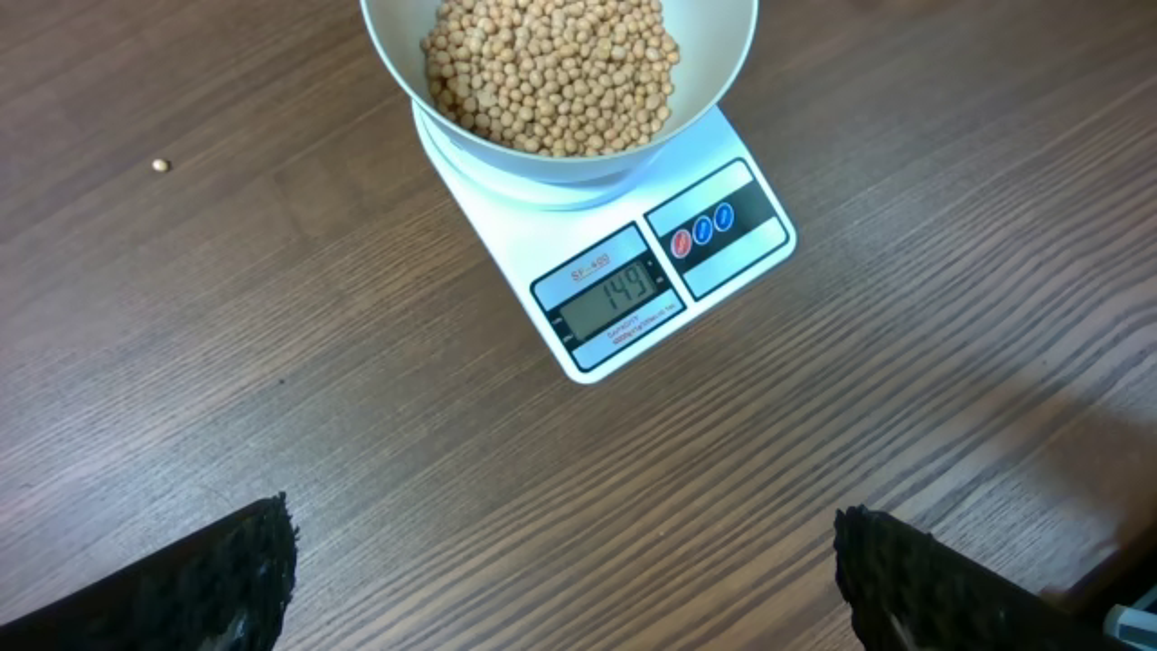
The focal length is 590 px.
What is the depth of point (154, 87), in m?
0.324
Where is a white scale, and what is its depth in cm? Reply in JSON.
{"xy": [624, 252], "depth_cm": 31.4}
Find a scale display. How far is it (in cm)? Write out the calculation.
Pixel: (624, 290)
Opposite edges: (568, 326), (648, 274)
Span in the image = sqrt((648 - 568)^2 + (326 - 274)^2) = 95 px
True span ≈ 5.2 cm
Distance = focal length * true span / span in the image = 590 * 5.2 / 95 = 32.3 cm
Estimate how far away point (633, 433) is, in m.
0.324
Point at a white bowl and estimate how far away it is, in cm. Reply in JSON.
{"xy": [713, 53], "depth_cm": 27.2}
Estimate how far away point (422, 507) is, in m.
0.308
